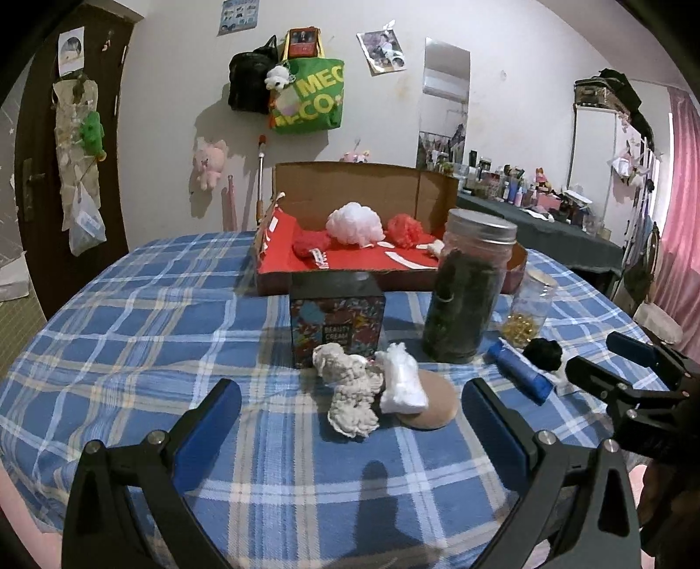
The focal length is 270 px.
Give me the range from the camera to the spot at pixel 328,352.
[A] 0.68 m
[B] 1.35 m
[C] 0.17 m
[D] 0.34 m
C
Please determine whether the spot at pixel 230,342 is closer to the camera than the spot at pixel 317,133.
[A] No
[B] Yes
B
how far is it the spot at pixel 358,325 to the spot at pixel 317,133
[A] 0.19 m
[B] 1.30 m
[C] 0.69 m
[D] 0.36 m
B
closest to cam between the spot at pixel 445,176 and the spot at pixel 358,325?
[A] the spot at pixel 358,325
[B] the spot at pixel 445,176
A
Between the spot at pixel 280,395 and the spot at pixel 201,216, which is at greater depth?
[A] the spot at pixel 201,216
[B] the spot at pixel 280,395
A
